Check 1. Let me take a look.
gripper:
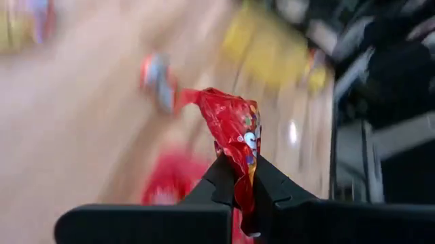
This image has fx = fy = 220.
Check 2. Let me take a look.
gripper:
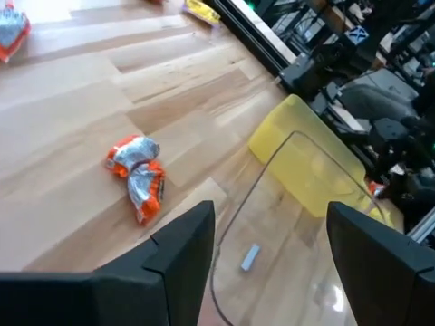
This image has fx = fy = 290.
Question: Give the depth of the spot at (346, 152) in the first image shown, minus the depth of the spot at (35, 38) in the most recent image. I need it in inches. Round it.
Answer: 71 inches

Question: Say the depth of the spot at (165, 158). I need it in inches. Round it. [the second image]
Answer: 15 inches

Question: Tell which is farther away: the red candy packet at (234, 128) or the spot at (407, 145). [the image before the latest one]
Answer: The spot at (407, 145)

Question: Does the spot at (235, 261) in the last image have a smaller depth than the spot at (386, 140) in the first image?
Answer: Yes

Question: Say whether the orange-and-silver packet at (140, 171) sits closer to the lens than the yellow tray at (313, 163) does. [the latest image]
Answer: Yes

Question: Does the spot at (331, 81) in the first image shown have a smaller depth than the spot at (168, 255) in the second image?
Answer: No

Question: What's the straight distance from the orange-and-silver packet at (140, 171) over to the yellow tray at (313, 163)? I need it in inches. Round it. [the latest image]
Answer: 9 inches

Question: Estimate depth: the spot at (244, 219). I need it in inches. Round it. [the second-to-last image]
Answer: 3 inches

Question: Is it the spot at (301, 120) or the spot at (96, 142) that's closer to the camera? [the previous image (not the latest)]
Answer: The spot at (96, 142)

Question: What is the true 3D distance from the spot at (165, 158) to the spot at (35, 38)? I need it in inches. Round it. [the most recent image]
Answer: 8 inches

